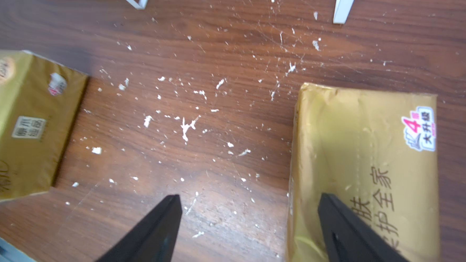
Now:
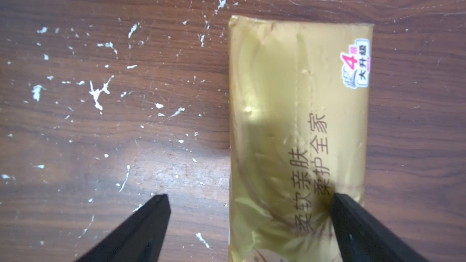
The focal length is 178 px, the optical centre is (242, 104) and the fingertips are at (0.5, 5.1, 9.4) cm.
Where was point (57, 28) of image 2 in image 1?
[171, 78]
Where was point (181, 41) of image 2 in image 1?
[255, 95]
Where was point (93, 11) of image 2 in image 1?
[196, 68]
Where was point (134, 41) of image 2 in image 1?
[220, 91]
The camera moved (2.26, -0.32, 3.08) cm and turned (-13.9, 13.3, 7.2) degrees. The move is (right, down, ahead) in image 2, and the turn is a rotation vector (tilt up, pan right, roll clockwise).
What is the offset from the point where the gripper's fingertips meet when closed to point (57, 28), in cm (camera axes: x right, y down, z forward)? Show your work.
In image 1: (171, 78)
Lens distortion: small
Corrected for the turn = (171, 78) rotated by (13.9, -13.3, -7.2) degrees = (103, 38)
Disparity in x = 103 - 57 = 46 px
Pixels from centre = 103 - 242 = -139 px
Depth = (focal length × move right - pixels from centre × move ahead) / disparity = (178 × 2.26 - (-139) × 3.08) / 46 = (402.28 - (-428.12)) / 46 = 830.4 / 46 = 18.1 cm
Right of the camera ≈ -19.0 cm
Down from the camera ≈ -7.2 cm
Offset = (right, down, depth) - fingertips = (-19.0, -7.2, 18.1) - (0.5, 5.1, 9.4) = (-19.5, -12.3, 8.7) cm
Between the fingers? no
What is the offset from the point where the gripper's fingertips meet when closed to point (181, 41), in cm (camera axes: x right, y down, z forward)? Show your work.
In image 1: (255, 95)
Lens distortion: small
Corrected for the turn = (255, 95) rotated by (13.9, -13.3, -7.2) degrees = (209, 51)
Disparity in x = 209 - 181 = 28 px
Pixels from centre = 209 - 242 = -33 px
Depth = (focal length × move right - pixels from centre × move ahead) / disparity = (178 × 2.26 - (-33) × 3.08) / 28 = (402.28 - (-101.64)) / 28 = 503.92 / 28 = 18.0 cm
Right of the camera ≈ -6.2 cm
Down from the camera ≈ -5.9 cm
Offset = (right, down, depth) - fingertips = (-6.2, -5.9, 18.0) - (0.5, 5.1, 9.4) = (-6.7, -11.0, 8.6) cm
Between the fingers? no
